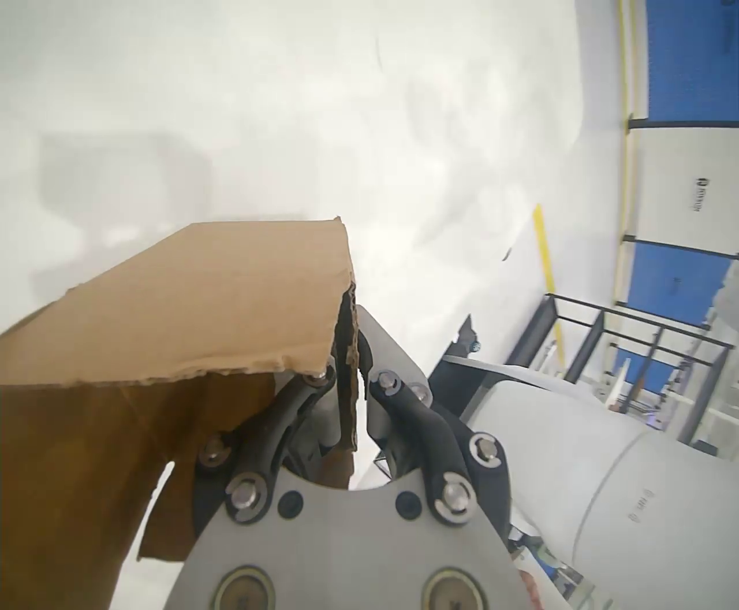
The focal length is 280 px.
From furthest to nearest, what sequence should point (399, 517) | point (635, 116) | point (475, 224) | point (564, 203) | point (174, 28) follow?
point (635, 116)
point (564, 203)
point (475, 224)
point (174, 28)
point (399, 517)

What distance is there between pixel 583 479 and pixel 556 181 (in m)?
1.994

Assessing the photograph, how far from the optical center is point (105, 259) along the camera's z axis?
0.125 m

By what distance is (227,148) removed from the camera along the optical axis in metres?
0.142

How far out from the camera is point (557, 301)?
2277mm

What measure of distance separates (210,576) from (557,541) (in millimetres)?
479

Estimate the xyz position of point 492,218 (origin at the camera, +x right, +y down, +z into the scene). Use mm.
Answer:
(168, -111, 329)

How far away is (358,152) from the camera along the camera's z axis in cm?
19.0

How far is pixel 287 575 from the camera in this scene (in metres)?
0.047

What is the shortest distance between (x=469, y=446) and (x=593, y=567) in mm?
440

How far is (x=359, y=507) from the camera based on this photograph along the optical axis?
5.8cm

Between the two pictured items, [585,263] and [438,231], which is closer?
[438,231]

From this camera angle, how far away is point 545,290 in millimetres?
2109

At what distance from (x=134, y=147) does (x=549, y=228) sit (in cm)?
229.0

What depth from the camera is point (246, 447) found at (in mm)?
71

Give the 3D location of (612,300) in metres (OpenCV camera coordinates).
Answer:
(3.438, -0.138, 3.483)

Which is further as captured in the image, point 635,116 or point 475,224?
point 635,116

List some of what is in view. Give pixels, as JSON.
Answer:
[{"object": "carton", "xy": [202, 301]}]
